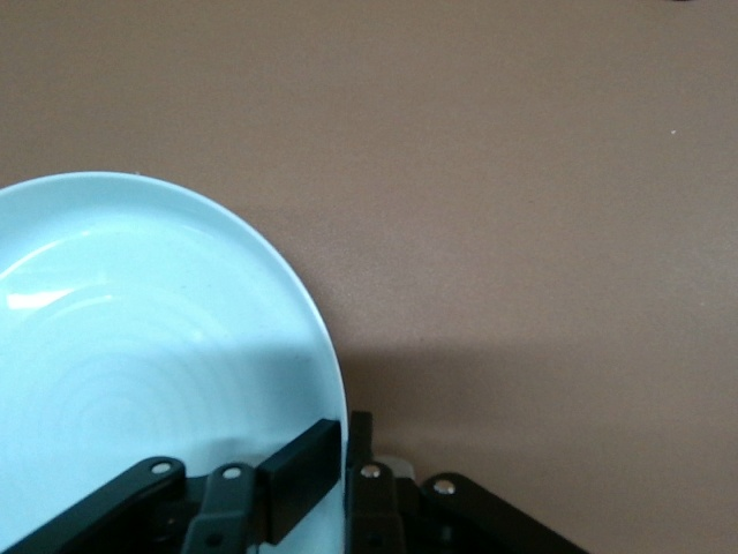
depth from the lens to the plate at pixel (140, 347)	16.8 centimetres
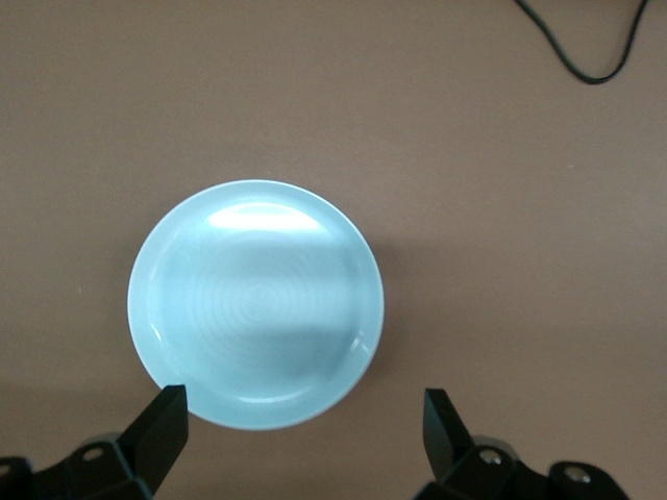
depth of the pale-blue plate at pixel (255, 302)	30.7 centimetres
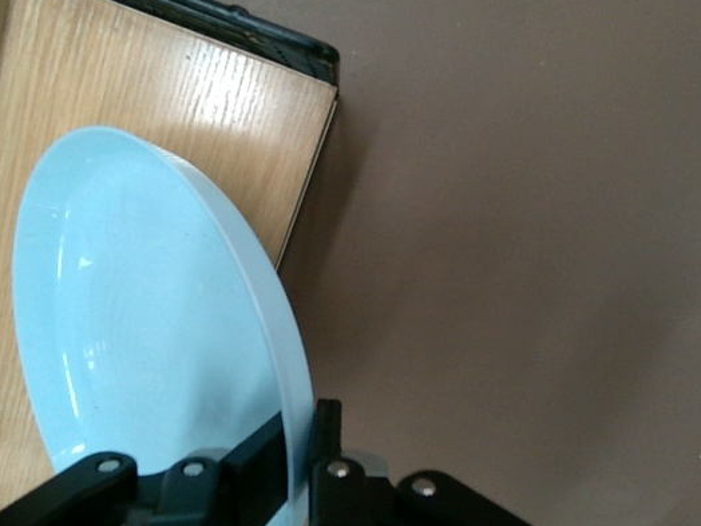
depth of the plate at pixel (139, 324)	22.5 centimetres
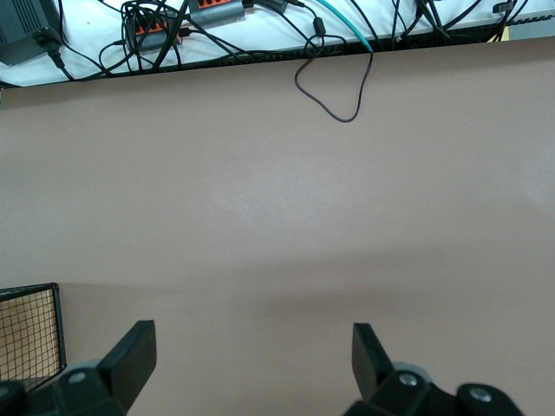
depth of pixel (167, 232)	59.6 centimetres
